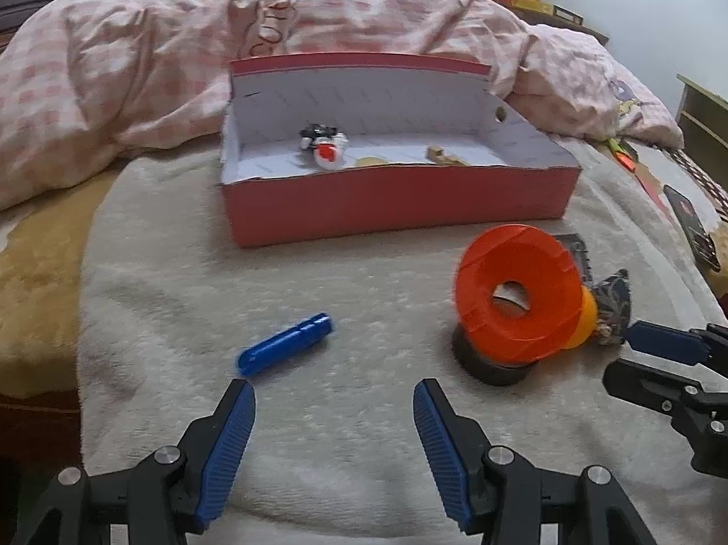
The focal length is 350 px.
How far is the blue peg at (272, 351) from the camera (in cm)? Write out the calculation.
True size ≈ 5.2 cm
Endpoints: (236, 369), (332, 323)
Apparent size = √((332 − 236)² + (369 − 323)²) = 106 px
Distance from the camera = focal length × true size / apparent size = 350 × 5.2 / 106 = 17.2 cm
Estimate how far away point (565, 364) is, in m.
0.171
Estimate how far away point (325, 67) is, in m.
0.285
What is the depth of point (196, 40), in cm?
28.9
